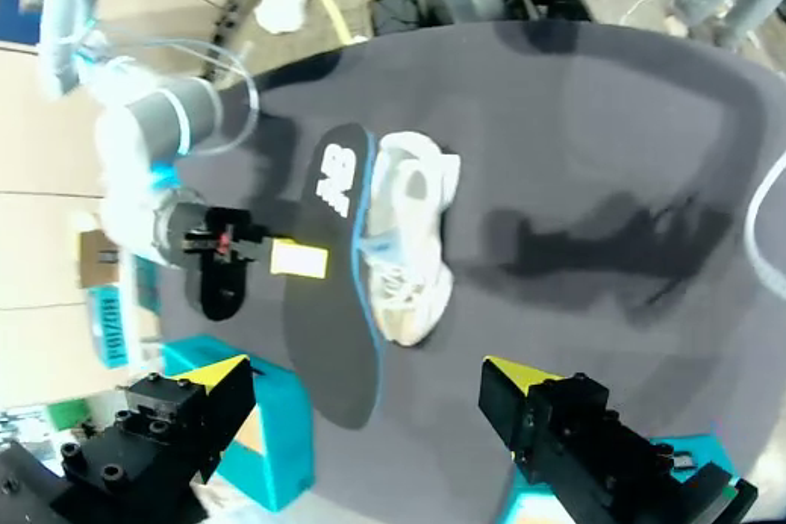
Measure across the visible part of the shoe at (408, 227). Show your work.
Real size ~ 27.7 cm
Opposite edges: (401, 344), (415, 132)
Size in the image = sqrt((415 - 401)**2 + (344 - 132)**2) = 212 px
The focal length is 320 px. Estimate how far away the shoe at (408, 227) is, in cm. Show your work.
Depth = focal length * real size / size in the image = 320 * 27.7 / 212 = 41.8 cm
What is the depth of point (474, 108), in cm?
42.8
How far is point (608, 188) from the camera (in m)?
0.340
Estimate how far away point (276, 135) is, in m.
0.613
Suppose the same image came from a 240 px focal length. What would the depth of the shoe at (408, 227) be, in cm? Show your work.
Depth = focal length * real size / size in the image = 240 * 27.7 / 212 = 31.4 cm
